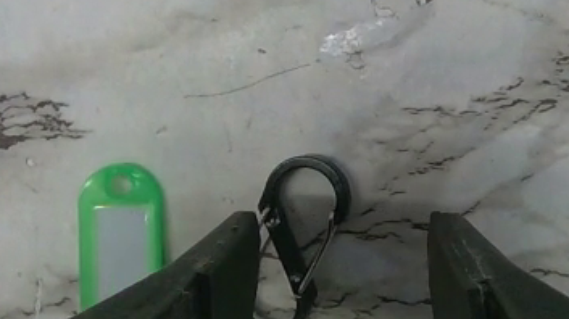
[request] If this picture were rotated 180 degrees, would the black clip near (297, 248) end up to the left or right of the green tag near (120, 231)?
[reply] left
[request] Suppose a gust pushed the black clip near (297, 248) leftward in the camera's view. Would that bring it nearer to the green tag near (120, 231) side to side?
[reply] yes
